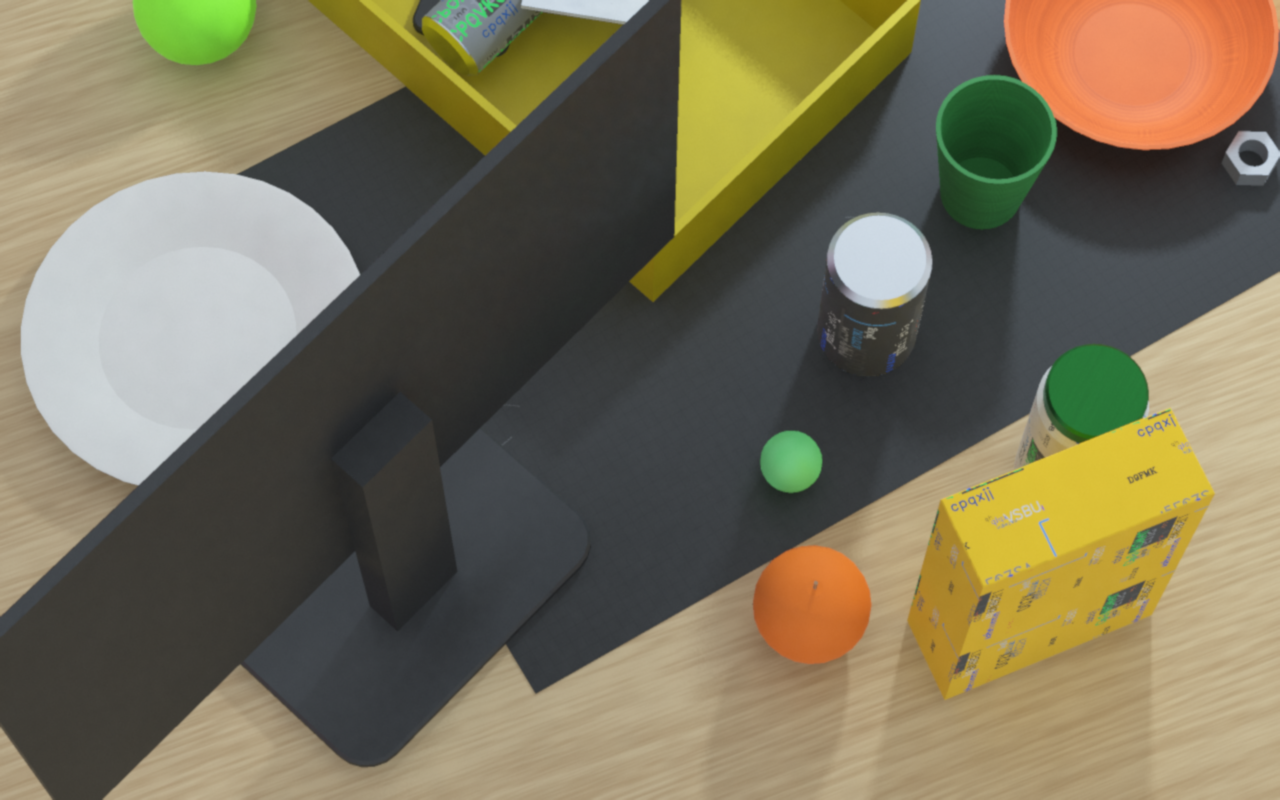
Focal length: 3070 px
Along the viewing direction, how far away is the bowl at (1144,64)? Measure in cm.
=> 212 cm
Along the viewing direction, how far away is the cup at (991,147)? Measure in cm.
=> 208 cm
Along the viewing direction, how far away is the plate at (170,310)? Measure in cm.
=> 205 cm
Along the viewing direction, how far away is the ball at (791,461)? Measure in cm.
=> 197 cm
Along the viewing direction, how far away is the point at (918,170)? Measure in cm.
=> 209 cm
Along the viewing direction, how far away is the point at (1265,448)? Measure in cm.
=> 202 cm
